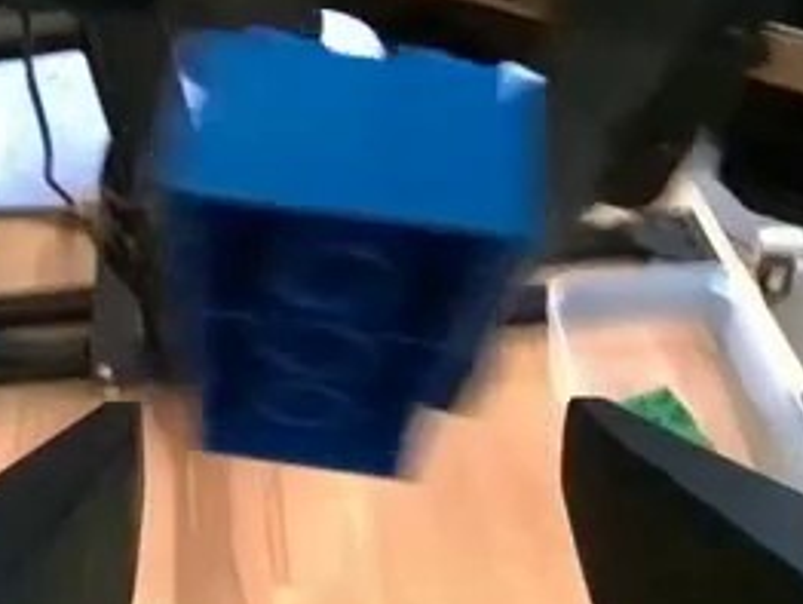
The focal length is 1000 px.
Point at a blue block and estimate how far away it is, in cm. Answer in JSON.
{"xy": [350, 164], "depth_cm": 9.5}
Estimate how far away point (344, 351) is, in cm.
11.3
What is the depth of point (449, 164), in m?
0.09
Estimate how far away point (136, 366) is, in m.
0.68
